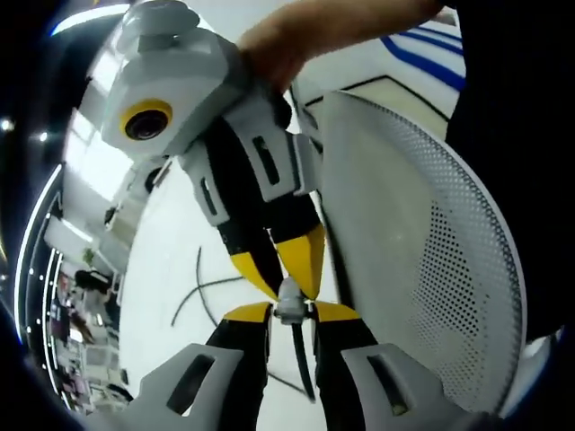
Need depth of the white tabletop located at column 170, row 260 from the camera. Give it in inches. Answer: Estimated at 22 in.
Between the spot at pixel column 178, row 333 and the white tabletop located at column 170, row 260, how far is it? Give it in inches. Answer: My estimate is 11 in.
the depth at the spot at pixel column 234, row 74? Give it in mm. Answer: Close to 66 mm.
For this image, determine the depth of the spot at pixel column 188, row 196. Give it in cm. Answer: Around 72 cm.
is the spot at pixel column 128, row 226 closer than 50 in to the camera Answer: no
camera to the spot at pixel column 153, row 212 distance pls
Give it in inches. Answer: Roughly 36 in from the viewpoint.
